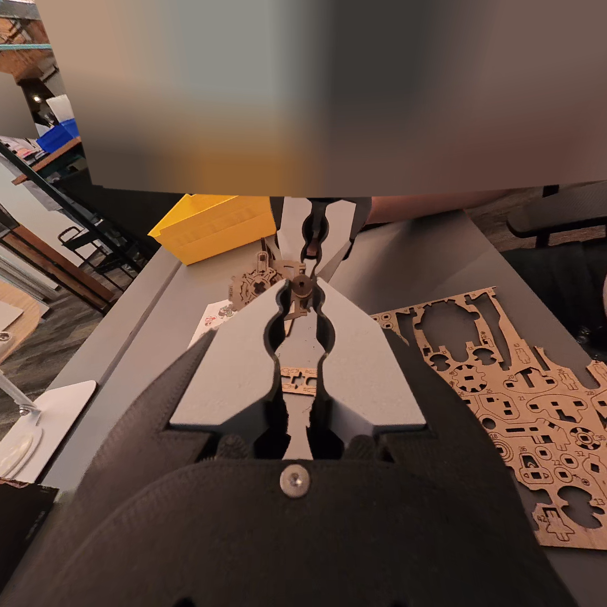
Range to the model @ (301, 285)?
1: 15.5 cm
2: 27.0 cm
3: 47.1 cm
1
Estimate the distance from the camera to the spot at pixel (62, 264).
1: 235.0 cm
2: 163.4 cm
1
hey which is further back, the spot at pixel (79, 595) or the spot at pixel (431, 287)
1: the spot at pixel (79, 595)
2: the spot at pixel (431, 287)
2
